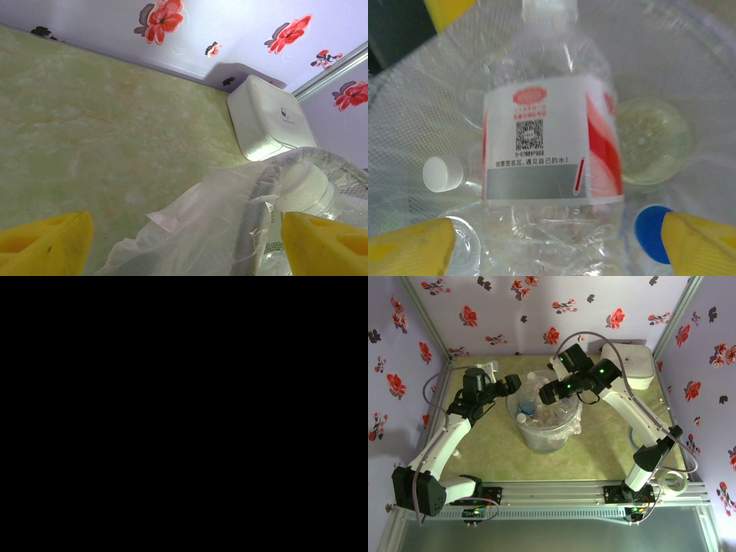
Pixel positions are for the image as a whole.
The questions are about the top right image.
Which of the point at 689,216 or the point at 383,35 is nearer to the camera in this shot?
the point at 689,216

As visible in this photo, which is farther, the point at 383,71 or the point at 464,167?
the point at 464,167

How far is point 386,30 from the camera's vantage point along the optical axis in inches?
4.42

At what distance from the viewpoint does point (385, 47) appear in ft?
0.376

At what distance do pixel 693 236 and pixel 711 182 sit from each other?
4.48 inches

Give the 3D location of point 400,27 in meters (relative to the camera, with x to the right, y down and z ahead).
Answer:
(-0.080, -0.058, 0.115)

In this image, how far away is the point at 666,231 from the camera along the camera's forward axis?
0.296 ft

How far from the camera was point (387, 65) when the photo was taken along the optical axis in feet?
0.393

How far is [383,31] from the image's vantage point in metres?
0.112

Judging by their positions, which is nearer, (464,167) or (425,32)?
(425,32)

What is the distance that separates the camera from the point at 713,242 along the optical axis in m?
0.065

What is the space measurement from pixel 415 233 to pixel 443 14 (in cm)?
11.1

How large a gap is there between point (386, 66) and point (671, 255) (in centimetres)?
16.5

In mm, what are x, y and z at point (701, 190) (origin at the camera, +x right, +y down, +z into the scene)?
(111, 39, 167)

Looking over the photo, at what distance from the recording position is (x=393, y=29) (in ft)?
0.373

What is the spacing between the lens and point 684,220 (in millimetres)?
80

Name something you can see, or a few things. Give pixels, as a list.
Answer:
- red-labelled bottle (552, 144)
